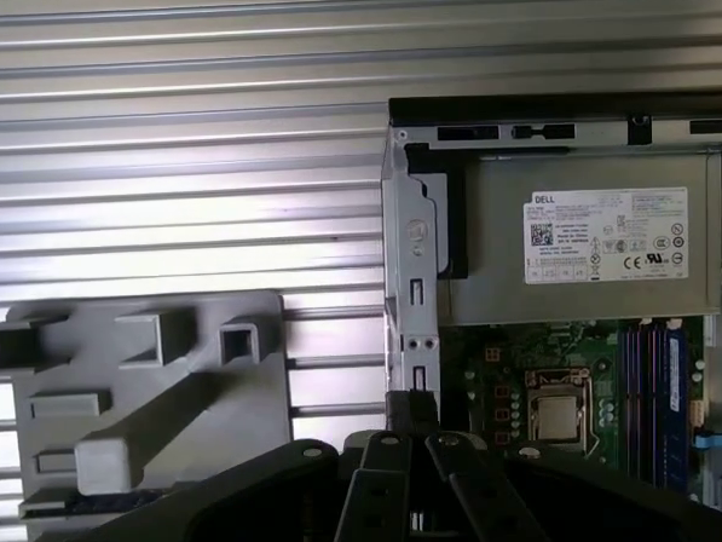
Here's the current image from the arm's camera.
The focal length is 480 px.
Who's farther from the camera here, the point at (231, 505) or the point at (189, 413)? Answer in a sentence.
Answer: Seen from the camera, of the point at (231, 505) and the point at (189, 413) the further one is the point at (189, 413).
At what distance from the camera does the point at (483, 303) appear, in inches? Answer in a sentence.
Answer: From where the picture was taken, the point at (483, 303) is about 8.7 in away.
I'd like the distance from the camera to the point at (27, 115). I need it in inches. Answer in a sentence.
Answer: The distance from the camera to the point at (27, 115) is 14.9 in.
